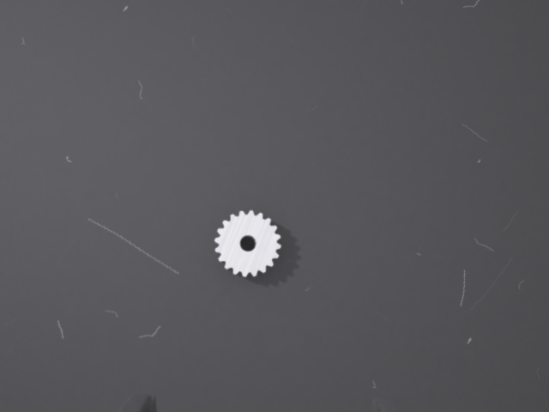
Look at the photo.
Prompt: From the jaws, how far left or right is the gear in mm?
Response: left 7 millimeters

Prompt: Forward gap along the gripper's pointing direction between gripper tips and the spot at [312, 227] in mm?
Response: 114 millimeters

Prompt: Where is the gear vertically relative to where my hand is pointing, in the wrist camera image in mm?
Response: up 10 millimeters

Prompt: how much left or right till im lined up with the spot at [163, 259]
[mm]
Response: left 53 millimeters

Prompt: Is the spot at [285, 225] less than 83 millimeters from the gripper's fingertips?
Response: nope

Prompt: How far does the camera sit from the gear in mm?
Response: 220 millimeters

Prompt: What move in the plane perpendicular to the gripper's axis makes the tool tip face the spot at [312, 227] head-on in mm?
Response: right 24 millimeters, then up 5 millimeters

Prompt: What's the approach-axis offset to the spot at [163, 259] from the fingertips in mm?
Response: 101 millimeters

